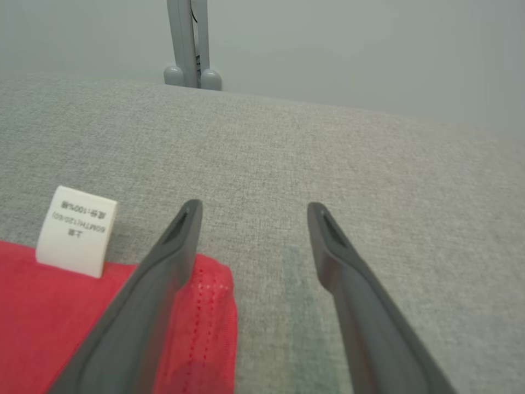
Does the width of the care label at column 77, row 226 fall short of 37 mm? Write 1 for yes and 0 for no.
1
Where the care label at column 77, row 226 currently is, that's where the cloth at column 7, row 311 should go; what's the move in the camera's left/right, up/down and forward/back directions? [mm] Count right and down and forward as positive.
[21, -29, 8]
